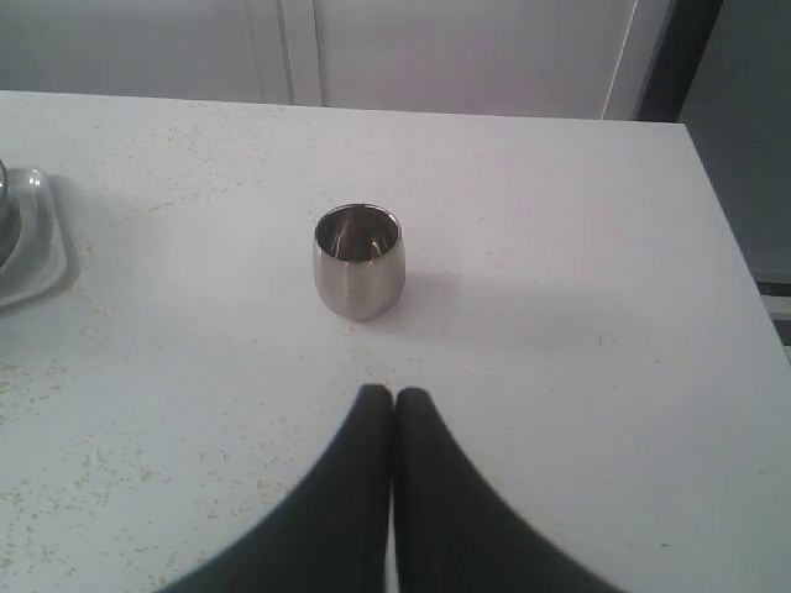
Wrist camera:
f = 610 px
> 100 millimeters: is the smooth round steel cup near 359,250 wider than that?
No
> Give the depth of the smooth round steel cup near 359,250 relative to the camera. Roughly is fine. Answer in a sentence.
The smooth round steel cup near 359,250 sits 504 millimeters from the camera.
